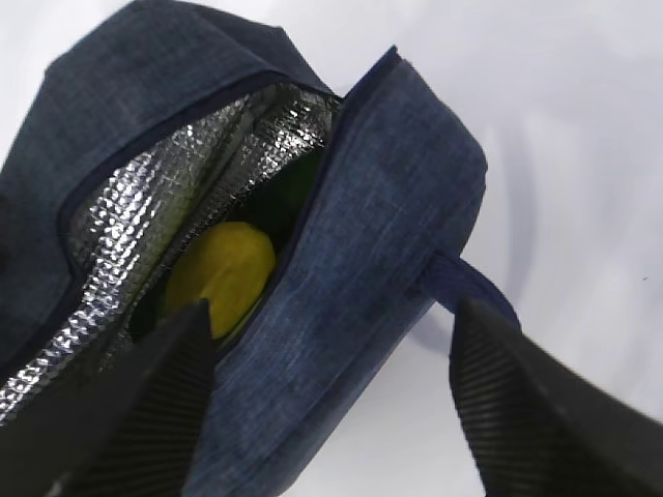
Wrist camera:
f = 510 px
From the lens, point (348, 364) is about 15.9 centimeters away.
From the lens, point (589, 426) is about 7.1 centimeters away.
From the lens, point (581, 74) is about 32.1 centimeters away.
From the lens, point (581, 249) is about 29.6 centimeters away.
From the lens, point (27, 222) is about 18.5 centimeters away.
From the lens, point (223, 116) is about 19.8 centimeters away.
From the viewpoint of this photo, point (210, 129) is 19.6 centimeters away.
